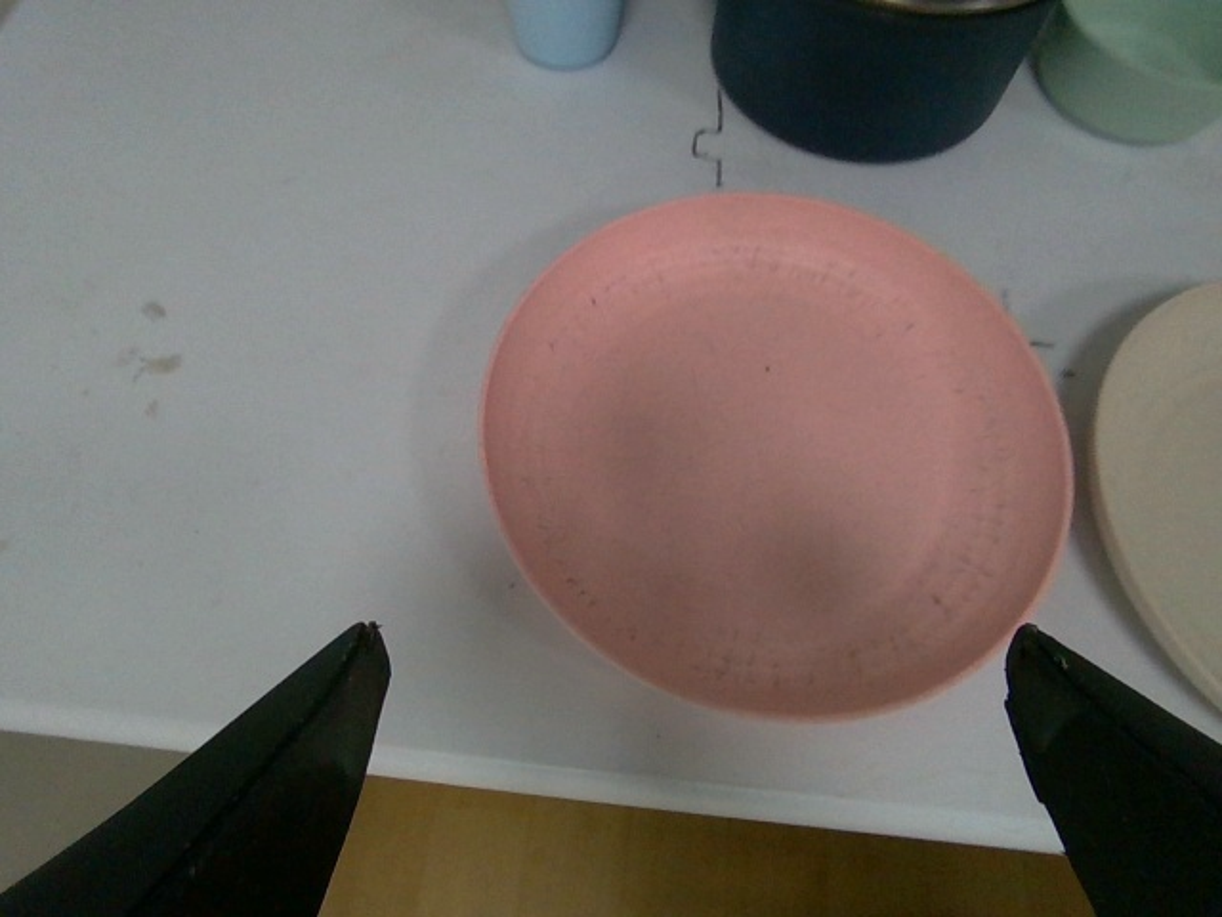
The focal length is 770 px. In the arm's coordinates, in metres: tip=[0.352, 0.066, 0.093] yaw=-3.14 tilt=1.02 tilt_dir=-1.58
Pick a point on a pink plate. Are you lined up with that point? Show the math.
Pink plate: pixel (778, 447)
Going straight down, the gripper lands at: (614, 786)
Offset right in the image ≈ 0.067 m
Offset up in the image ≈ 0.133 m
Image right, in the arm's axes = (cos(yaw), sin(yaw)) = (cos(-3.14), sin(-3.14)) = (-1.000, -0.002)
Image up, in the arm's axes = (-sin(yaw), cos(yaw)) = (0.002, -1.000)
Move = offset right × image right + offset up × image up = 0.067 × (-1.000, -0.002) + 0.133 × (0.002, -1.000) = (-0.067, -0.133) m
New position = tip + move = (0.352, 0.066) + (-0.067, -0.133) = (0.285, -0.067) m
Distance to move = √((-0.067)² + (-0.133)²) = 0.149 m
Lined up (within 0.02 m)? 0.149 ≥ 0.02, so no
